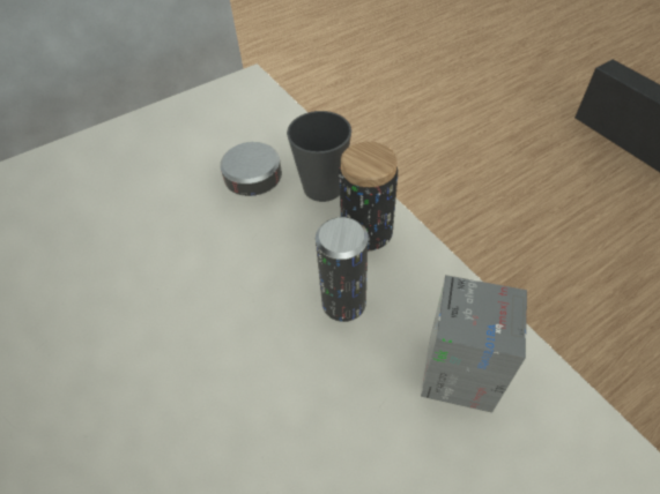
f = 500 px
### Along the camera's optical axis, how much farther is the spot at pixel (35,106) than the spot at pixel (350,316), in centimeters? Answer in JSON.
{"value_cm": 27.9}

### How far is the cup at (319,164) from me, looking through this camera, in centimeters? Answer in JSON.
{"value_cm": 63.8}

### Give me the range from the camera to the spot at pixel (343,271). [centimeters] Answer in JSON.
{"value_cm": 50.6}

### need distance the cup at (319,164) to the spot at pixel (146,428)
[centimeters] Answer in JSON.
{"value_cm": 35.8}

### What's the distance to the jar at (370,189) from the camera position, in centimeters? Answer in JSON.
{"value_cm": 56.0}

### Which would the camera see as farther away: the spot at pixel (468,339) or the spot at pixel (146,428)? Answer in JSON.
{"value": "spot at pixel (146,428)"}

